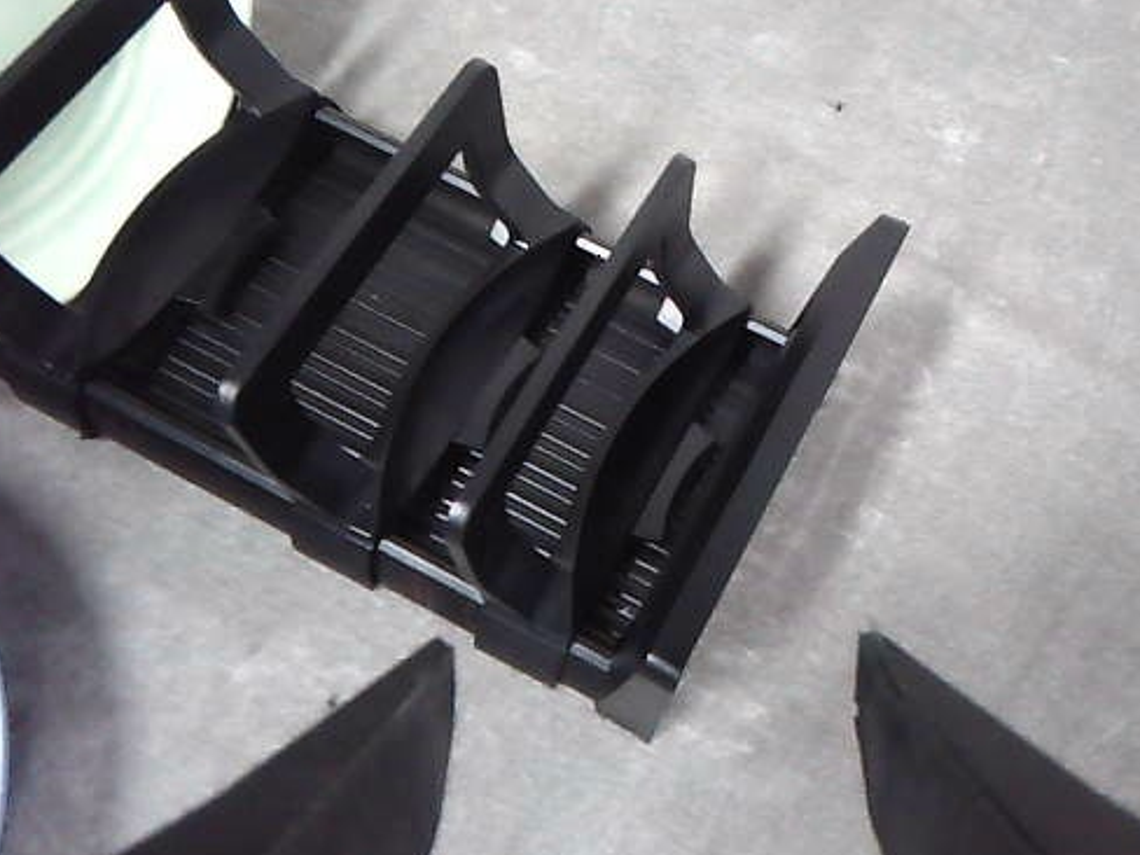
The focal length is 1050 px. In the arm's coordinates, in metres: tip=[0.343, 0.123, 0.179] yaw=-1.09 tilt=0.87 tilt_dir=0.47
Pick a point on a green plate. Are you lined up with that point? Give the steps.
Green plate: at (26, 1)
Going straight down, the gripper lands at: (640, 840)
Gap right in the picture ~ -0.189 m
Gap up in the picture ~ 0.230 m
Picture right, in the arm's axes = (cos(yaw), sin(yaw)) = (cos(-1.09), sin(-1.09)) = (0.462, -0.887)
Picture up, in the arm's axes = (-sin(yaw), cos(yaw)) = (0.887, 0.462)
Move = gap right * picture right + gap up * picture up = -0.189 * (0.462, -0.887) + 0.230 * (0.887, 0.462) = (0.117, 0.274) m
Goal = tip + move = (0.343, 0.123) + (0.117, 0.274) = (0.460, 0.397) m
Length of the move = sqrt(0.117**2 + 0.274**2) = 0.298 m
Lined up (within 0.02 m)? 0.298 >= 0.02, so no
